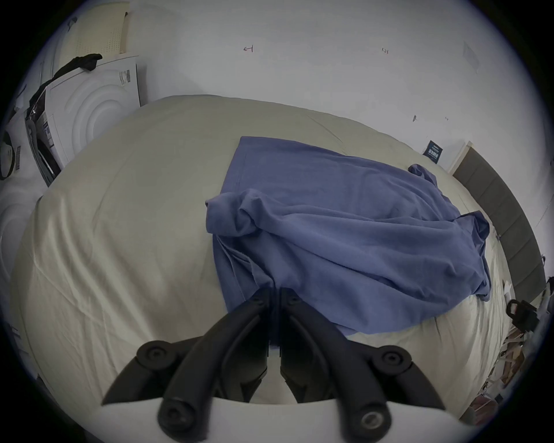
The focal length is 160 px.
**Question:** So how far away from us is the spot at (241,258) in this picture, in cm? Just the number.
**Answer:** 12.9

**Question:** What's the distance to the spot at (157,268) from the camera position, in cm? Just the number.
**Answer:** 11.9

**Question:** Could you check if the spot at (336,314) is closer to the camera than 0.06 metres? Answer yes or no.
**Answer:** no

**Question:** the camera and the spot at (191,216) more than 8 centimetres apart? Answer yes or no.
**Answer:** yes

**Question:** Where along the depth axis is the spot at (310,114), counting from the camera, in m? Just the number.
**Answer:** 0.542

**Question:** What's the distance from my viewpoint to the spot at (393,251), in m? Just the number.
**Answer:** 0.151

